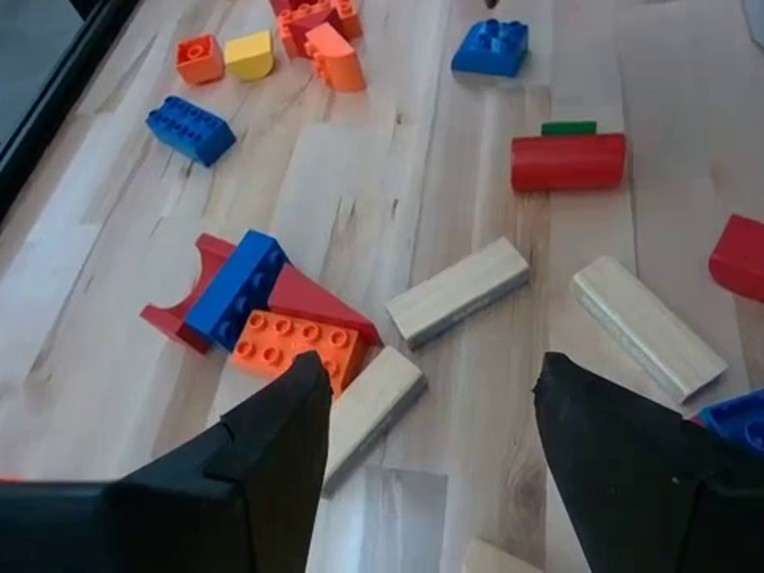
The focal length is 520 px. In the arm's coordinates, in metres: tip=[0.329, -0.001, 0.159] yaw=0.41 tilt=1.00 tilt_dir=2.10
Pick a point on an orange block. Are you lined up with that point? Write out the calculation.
Orange block: at (277, 336)
Spot straight below the gripper: (473, 531)
Error right in the image: about -0.091 m
Error up in the image: about 0.094 m
Image right, in the arm's axes = (cos(yaw), sin(yaw)) = (cos(0.41), sin(0.41)) = (0.917, 0.399)
Image up, in the arm's axes = (-sin(yaw), cos(yaw)) = (-0.399, 0.917)
Move = error right * image right + error up * image up = -0.091 * (0.917, 0.399) + 0.094 * (-0.399, 0.917) = (-0.121, 0.050) m
Goal = tip + move = (0.329, -0.001) + (-0.121, 0.050) = (0.208, 0.049) m
Distance to move = sqrt((-0.121)^2 + 0.050^2) = 0.131 m
Lined up (within 0.02 m)? 0.131 >= 0.02, so no
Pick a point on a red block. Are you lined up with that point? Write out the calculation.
Red block: at (763, 257)
Spot straight below the gripper: (473, 531)
Error right in the image: about 0.148 m
Error up in the image: about 0.106 m
Image right, in the arm's axes = (cos(yaw), sin(yaw)) = (cos(0.41), sin(0.41)) = (0.917, 0.399)
Image up, in the arm's axes = (-sin(yaw), cos(yaw)) = (-0.399, 0.917)
Move = error right * image right + error up * image up = 0.148 * (0.917, 0.399) + 0.106 * (-0.399, 0.917) = (0.093, 0.156) m
Goal = tip + move = (0.329, -0.001) + (0.093, 0.156) = (0.422, 0.155) m
Distance to move = sqrt(0.093^2 + 0.156^2) = 0.182 m
Lined up (within 0.02 m)? 0.182 >= 0.02, so no
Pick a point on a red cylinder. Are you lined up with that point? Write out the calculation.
Red cylinder: at (561, 161)
Spot straight below the gripper: (473, 531)
Error right in the image: about 0.071 m
Error up in the image: about 0.180 m
Image right, in the arm's axes = (cos(yaw), sin(yaw)) = (cos(0.41), sin(0.41)) = (0.917, 0.399)
Image up, in the arm's axes = (-sin(yaw), cos(yaw)) = (-0.399, 0.917)
Move = error right * image right + error up * image up = 0.071 * (0.917, 0.399) + 0.180 * (-0.399, 0.917) = (-0.007, 0.193) m
Goal = tip + move = (0.329, -0.001) + (-0.007, 0.193) = (0.322, 0.192) m
Distance to move = sqrt((-0.007)^2 + 0.193^2) = 0.193 m
Lined up (within 0.02 m)? 0.193 >= 0.02, so no
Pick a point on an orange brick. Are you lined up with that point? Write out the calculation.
Orange brick: at (199, 54)
Spot straight below the gripper: (473, 531)
Error right in the image: about -0.180 m
Error up in the image: about 0.354 m
Image right, in the arm's axes = (cos(yaw), sin(yaw)) = (cos(0.41), sin(0.41)) = (0.917, 0.399)
Image up, in the arm's axes = (-sin(yaw), cos(yaw)) = (-0.399, 0.917)
Move = error right * image right + error up * image up = -0.180 * (0.917, 0.399) + 0.354 * (-0.399, 0.917) = (-0.306, 0.253) m
Goal = tip + move = (0.329, -0.001) + (-0.306, 0.253) = (0.023, 0.252) m
Distance to move = sqrt((-0.306)^2 + 0.253^2) = 0.397 m
Lined up (within 0.02 m)? 0.397 >= 0.02, so no
